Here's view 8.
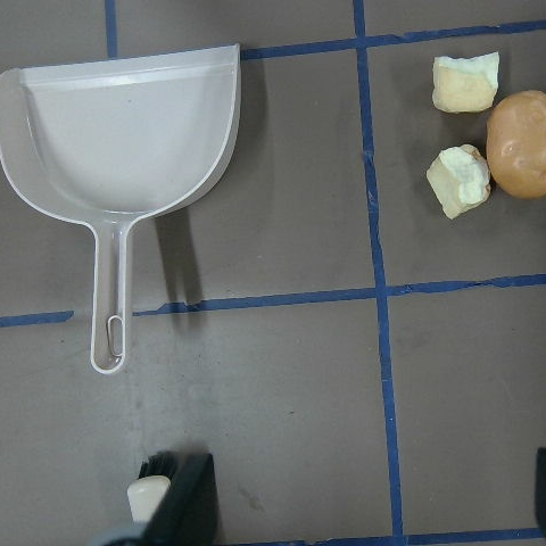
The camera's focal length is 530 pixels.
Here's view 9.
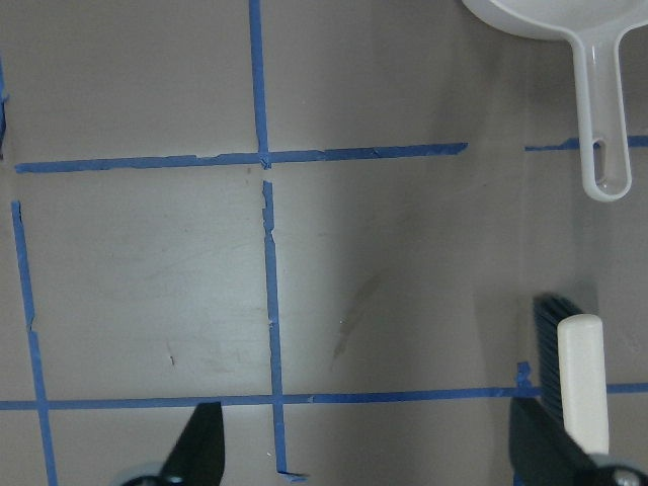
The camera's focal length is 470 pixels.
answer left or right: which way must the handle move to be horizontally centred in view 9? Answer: left
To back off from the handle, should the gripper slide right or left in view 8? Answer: right
